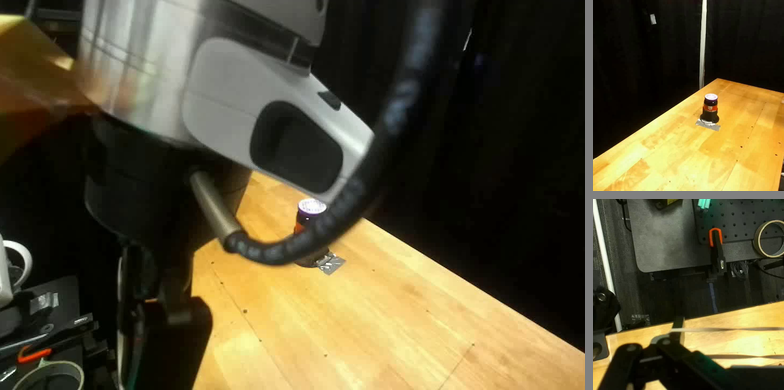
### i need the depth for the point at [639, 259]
Somewhere near 0.486 metres.

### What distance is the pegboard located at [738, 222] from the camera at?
Estimated at 0.491 metres.

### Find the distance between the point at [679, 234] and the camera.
0.495 metres.

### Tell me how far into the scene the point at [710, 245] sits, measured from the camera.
About 0.494 metres from the camera.

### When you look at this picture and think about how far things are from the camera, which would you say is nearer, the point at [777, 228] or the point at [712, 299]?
The point at [777, 228].

